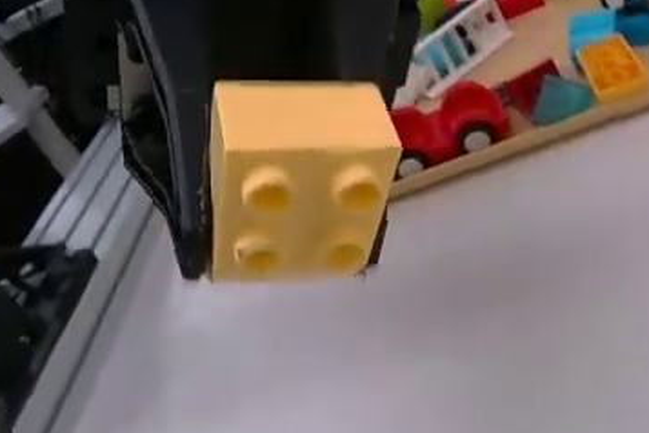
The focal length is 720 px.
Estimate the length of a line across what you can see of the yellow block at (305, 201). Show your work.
Physical size ≈ 3.7 cm
Opposite edges: (305, 82), (305, 277)
Apparent size = 277 − 82 = 195 px
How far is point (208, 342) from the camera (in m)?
0.454
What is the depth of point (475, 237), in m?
0.418
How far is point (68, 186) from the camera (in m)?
0.704
